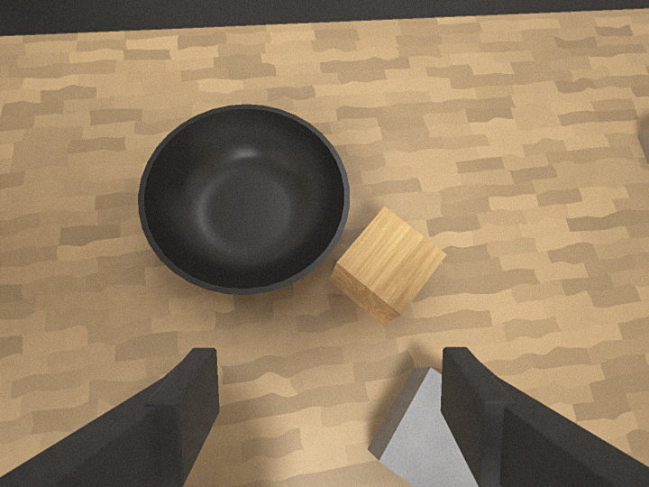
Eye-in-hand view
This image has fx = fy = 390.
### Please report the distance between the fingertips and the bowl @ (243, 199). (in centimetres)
Approximately 13.0 centimetres.

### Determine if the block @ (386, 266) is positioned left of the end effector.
no

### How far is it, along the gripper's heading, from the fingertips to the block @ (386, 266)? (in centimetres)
The block @ (386, 266): 6.2 centimetres.

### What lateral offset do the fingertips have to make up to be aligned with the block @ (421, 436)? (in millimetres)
Looks like 41 millimetres right.

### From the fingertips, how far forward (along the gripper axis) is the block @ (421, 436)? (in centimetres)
I'd say 4.1 centimetres.

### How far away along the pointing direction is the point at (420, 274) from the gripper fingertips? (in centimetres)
Approximately 6.2 centimetres.

